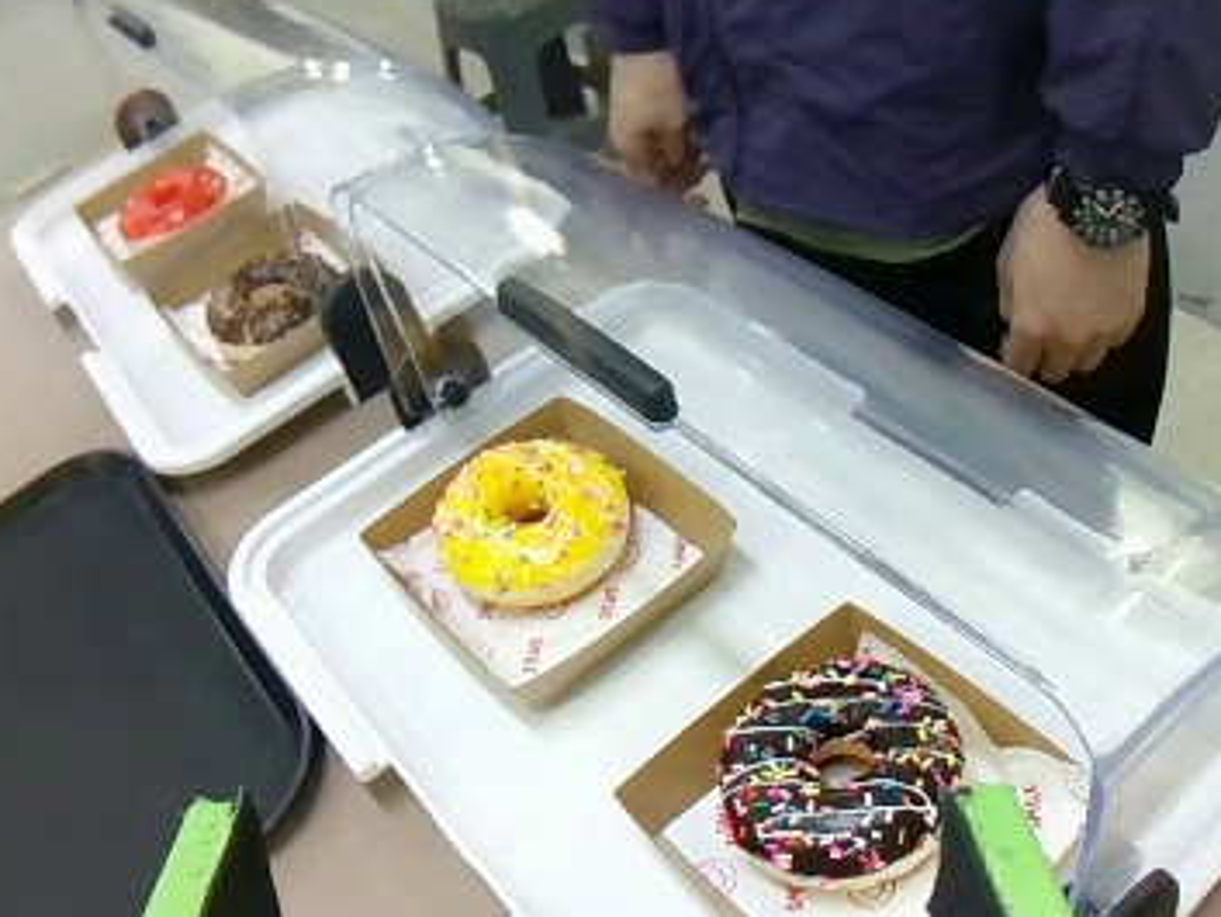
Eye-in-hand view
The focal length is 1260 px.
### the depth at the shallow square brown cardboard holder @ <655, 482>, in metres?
Close to 0.609 m.

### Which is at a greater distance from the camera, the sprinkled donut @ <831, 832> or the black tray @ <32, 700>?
The black tray is farther.

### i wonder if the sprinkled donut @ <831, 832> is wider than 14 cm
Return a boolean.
false

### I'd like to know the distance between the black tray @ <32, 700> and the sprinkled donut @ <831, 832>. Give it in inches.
That's roughly 17.2 in.

